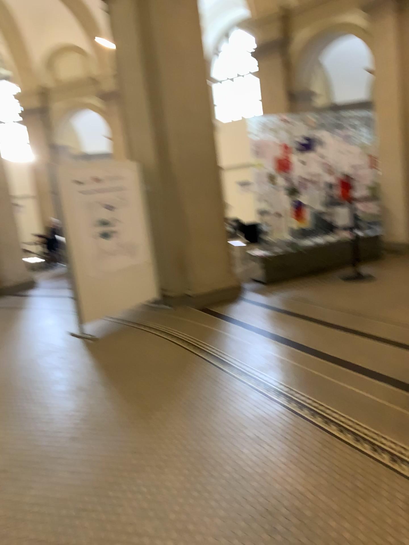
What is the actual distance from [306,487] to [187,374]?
1674 mm

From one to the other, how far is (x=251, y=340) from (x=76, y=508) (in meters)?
2.35

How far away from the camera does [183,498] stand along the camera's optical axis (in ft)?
7.31

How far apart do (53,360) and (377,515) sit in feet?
11.1

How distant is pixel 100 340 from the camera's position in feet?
16.2

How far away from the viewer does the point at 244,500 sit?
2154 millimetres

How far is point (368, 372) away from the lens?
331 cm

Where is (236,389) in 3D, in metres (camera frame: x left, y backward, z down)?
(-0.23, -3.34, 0.87)

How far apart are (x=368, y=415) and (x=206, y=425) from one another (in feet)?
3.23

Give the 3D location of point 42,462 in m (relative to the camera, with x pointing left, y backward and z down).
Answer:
(0.97, -2.70, 1.13)

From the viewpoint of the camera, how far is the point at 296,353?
386cm

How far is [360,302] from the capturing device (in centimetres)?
494

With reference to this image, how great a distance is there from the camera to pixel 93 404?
3383mm

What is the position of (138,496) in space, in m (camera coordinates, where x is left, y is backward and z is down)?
(0.34, -2.29, 1.13)

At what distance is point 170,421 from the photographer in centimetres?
298

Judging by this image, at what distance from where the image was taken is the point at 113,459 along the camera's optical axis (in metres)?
2.63

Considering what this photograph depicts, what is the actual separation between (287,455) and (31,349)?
3378mm
